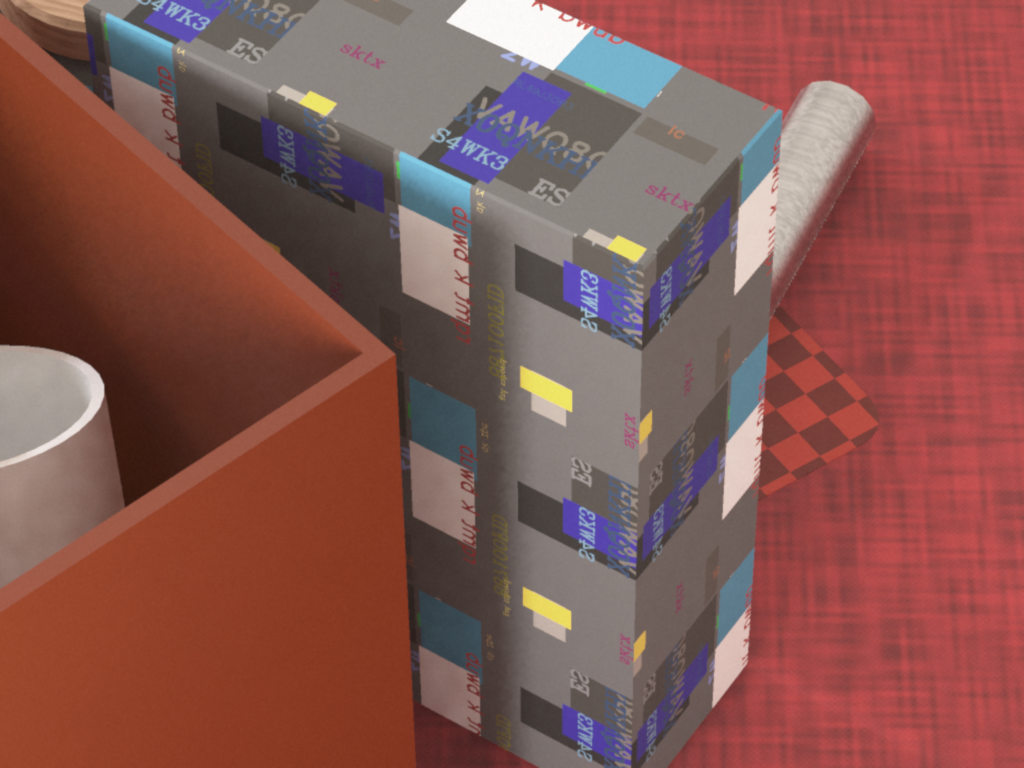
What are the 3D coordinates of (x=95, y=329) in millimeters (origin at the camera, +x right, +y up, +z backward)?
(-107, 14, -952)

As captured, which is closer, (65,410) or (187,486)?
(187,486)

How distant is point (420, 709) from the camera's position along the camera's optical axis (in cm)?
103.9

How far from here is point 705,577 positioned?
98.2cm

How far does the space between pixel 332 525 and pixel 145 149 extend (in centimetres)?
10.1

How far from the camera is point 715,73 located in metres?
1.205

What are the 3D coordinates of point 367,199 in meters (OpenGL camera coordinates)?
(-0.035, 0.044, -0.893)

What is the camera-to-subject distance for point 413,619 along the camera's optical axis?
1.011m

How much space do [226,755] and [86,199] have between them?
141mm

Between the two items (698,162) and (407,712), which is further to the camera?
(407,712)

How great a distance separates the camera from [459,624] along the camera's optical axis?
998 millimetres

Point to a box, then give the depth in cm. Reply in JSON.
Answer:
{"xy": [513, 324], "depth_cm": 89.2}

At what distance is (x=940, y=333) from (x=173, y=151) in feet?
0.979

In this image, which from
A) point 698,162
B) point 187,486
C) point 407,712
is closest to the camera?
point 187,486

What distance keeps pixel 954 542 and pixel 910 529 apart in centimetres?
1.3

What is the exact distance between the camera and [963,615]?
1059mm

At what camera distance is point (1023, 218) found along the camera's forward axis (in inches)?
45.73

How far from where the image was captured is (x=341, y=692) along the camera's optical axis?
903 millimetres
